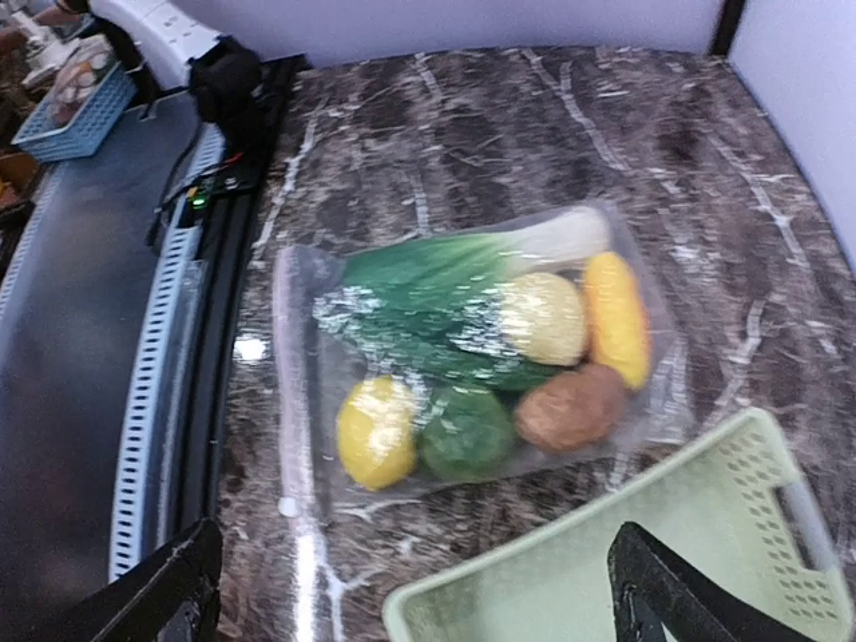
<question>Estimate how far the lemon at [379, 411] sits to the left or right of the gripper tips. Measure in m. Roughly is fine. Leave out the unit. Count left as positive.</question>
<answer>0.03</answer>
<question>depth from camera for the lemon at [379, 411]
Measure in m. Roughly is fine. Leave out the unit.</question>
<answer>0.32</answer>
